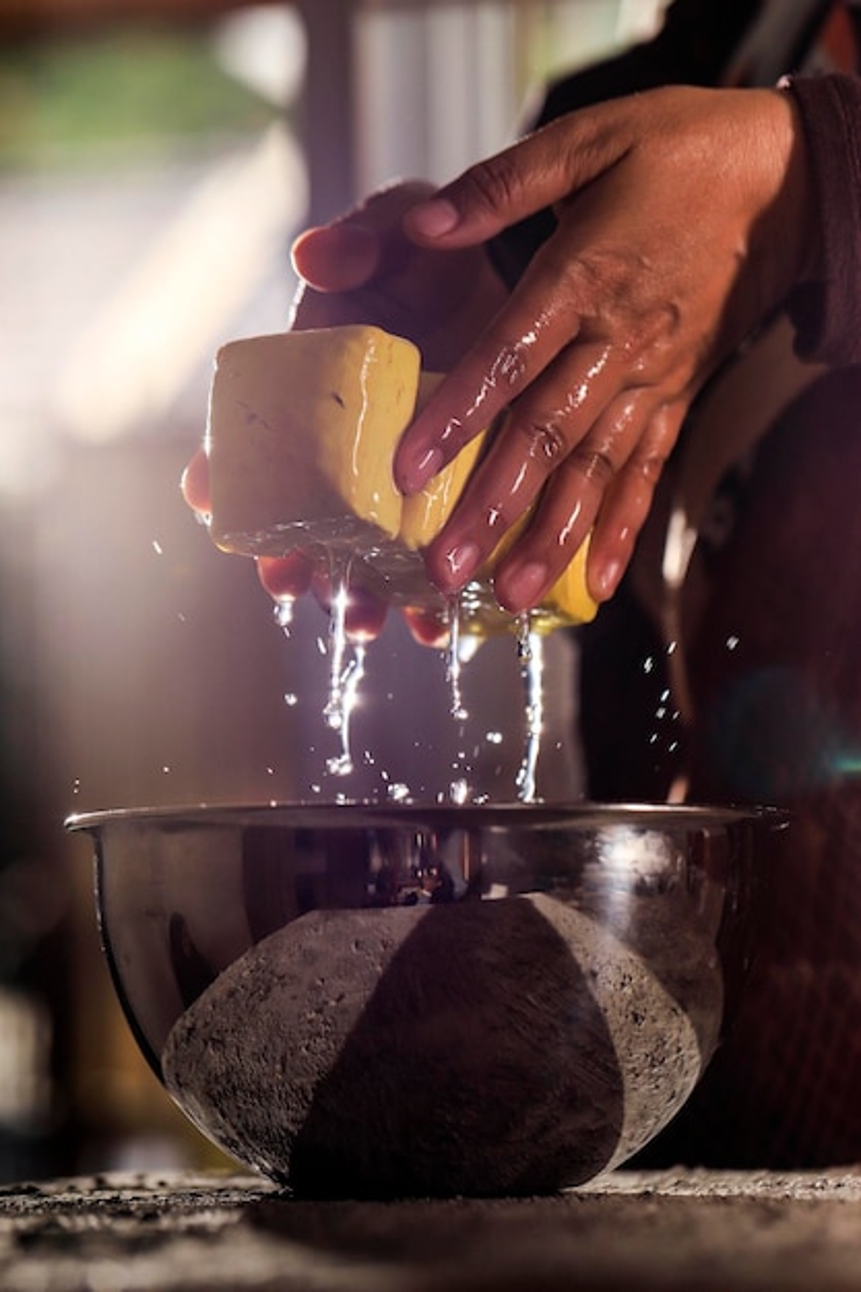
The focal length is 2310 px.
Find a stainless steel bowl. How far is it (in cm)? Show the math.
Position in the image: (428, 979)
Opposite edges: (118, 979), (744, 973)
Size in pixels = sqrt((744 - 118)^2 + (979 - 973)^2) = 626 px
True size: about 19.0 cm
Depth = focal length * true size / size in pixels = 2310 * 19.0 / 626 = 70.1 cm
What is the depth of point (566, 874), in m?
0.698
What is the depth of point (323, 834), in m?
0.695
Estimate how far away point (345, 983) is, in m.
0.691
